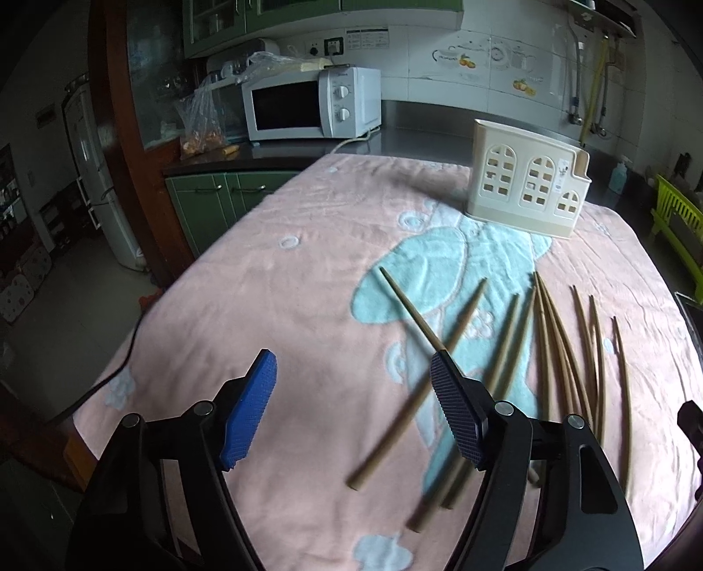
Which sits in front relative to the camera, the spot at pixel (178,313) or the spot at pixel (543,237)?
Should be the spot at pixel (178,313).
Which is closer to where the photo was taken from, the spot at pixel (386,351) or the spot at pixel (199,302)?
The spot at pixel (386,351) is closer to the camera.
Which one is less deep in the scene, the spot at pixel (241,408) or the spot at pixel (319,289)?
That would be the spot at pixel (241,408).
What is the true 3D distance from the spot at pixel (199,302) to the spot at pixel (543,237), in millimetres?
approx 470 millimetres
How far is the spot at pixel (319,289) from the spot at pixel (406,271), in millimetres?
The distance is about 93 millimetres.
How much distance separates the camera from the spot at pixel (406,271), in millimetres?
Roughly 284 millimetres.
